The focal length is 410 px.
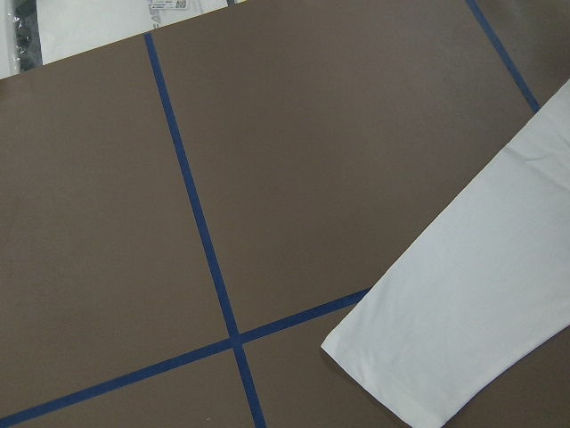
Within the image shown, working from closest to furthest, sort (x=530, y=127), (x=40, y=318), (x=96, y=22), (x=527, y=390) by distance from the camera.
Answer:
1. (x=527, y=390)
2. (x=40, y=318)
3. (x=530, y=127)
4. (x=96, y=22)

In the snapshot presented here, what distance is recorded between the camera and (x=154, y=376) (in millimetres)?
409

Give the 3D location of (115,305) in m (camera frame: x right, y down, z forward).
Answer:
(-0.177, 0.093, 0.431)

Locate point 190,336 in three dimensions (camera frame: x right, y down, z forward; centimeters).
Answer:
(-9.6, 12.1, 41.8)

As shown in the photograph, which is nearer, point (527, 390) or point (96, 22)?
point (527, 390)

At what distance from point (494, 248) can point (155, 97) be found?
421 mm

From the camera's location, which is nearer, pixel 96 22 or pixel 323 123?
pixel 323 123

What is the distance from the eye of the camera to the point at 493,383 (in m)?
0.39

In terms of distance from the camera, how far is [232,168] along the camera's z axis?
0.47m

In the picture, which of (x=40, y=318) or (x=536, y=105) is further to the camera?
(x=536, y=105)

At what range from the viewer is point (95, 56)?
0.53 meters

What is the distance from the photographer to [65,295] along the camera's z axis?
1.435 feet

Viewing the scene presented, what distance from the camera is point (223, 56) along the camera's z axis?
51.6cm

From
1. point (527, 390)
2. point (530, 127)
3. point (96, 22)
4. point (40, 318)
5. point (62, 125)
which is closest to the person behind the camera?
point (527, 390)

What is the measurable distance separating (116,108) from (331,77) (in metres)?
0.26

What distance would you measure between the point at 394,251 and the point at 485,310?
10.4 centimetres

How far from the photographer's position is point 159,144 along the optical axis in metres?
0.48

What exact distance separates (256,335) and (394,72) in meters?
0.34

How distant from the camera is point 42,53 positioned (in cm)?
65.2

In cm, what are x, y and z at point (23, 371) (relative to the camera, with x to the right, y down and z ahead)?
(-26.5, 15.7, 41.7)

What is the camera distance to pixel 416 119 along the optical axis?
18.74 inches

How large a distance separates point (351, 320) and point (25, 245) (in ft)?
1.19

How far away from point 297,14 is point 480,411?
49.1 centimetres
